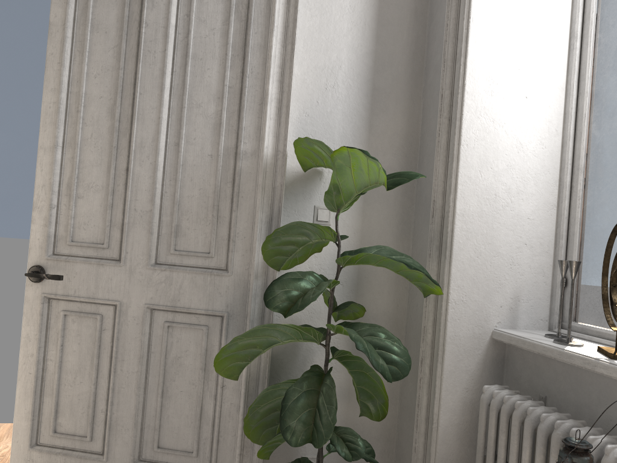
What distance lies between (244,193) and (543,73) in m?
1.31

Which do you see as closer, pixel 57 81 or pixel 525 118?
pixel 525 118

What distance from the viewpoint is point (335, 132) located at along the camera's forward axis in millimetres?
2331

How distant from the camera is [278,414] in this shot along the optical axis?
6.86 ft

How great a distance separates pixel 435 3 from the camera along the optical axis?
7.80 ft

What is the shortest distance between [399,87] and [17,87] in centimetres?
4173

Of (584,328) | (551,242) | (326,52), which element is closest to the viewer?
(584,328)

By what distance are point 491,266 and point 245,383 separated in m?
1.11

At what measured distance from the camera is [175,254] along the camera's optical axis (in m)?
2.32

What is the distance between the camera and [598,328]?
1.97m

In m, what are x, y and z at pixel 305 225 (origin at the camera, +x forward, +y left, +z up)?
(2.03, 0.01, 0.04)

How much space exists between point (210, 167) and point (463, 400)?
141 cm

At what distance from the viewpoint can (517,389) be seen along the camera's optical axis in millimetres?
2040

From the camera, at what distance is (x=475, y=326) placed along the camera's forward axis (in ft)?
6.86

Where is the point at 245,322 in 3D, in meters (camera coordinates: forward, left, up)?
(2.23, 0.26, -0.36)

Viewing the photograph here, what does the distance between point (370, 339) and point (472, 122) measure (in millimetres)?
940

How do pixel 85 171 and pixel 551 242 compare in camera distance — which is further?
pixel 85 171

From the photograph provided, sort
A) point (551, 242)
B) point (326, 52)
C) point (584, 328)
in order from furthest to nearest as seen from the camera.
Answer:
point (326, 52)
point (551, 242)
point (584, 328)

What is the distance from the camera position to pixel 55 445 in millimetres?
2383

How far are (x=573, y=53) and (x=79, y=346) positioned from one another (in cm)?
244

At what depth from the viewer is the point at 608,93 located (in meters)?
2.03

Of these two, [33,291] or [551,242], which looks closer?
[551,242]

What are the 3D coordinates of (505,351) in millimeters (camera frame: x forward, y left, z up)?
(2123, -784, -457)
